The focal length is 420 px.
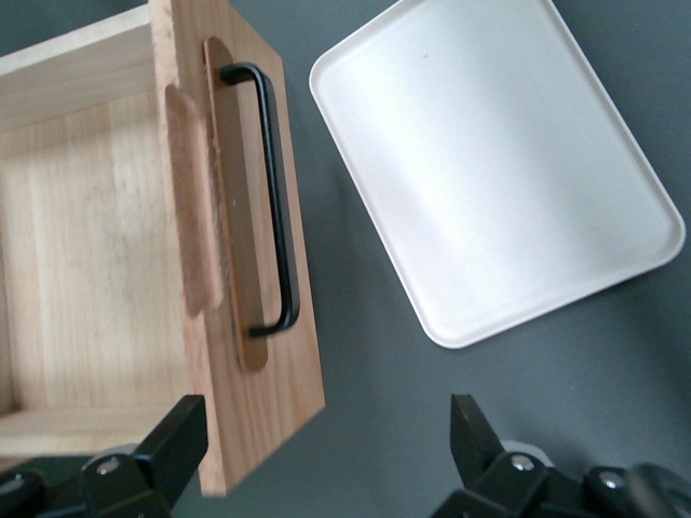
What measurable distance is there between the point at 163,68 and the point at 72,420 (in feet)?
0.91

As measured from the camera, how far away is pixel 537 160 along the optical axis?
0.44 meters

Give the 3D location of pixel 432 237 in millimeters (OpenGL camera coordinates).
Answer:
(93, 24, -473)

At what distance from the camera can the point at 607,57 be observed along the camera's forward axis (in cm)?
41.7

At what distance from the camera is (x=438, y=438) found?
1.559 feet

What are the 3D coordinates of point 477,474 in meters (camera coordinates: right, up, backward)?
(0.033, -0.055, -0.106)

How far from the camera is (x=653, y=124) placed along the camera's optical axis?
40.5 cm

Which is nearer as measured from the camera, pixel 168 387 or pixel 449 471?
pixel 168 387

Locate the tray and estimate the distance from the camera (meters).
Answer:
(497, 174), 0.450 meters

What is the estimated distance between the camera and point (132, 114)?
353 millimetres

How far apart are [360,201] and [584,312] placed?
272mm

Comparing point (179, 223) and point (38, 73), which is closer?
point (179, 223)

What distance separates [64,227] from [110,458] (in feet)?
1.16

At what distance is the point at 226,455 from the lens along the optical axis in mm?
214

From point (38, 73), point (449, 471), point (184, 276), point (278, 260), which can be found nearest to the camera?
point (184, 276)

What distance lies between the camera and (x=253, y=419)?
9.56 inches

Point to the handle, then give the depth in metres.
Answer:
(275, 206), 0.242 metres

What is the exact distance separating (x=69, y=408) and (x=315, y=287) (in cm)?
27.6

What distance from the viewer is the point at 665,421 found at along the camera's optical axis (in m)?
0.40
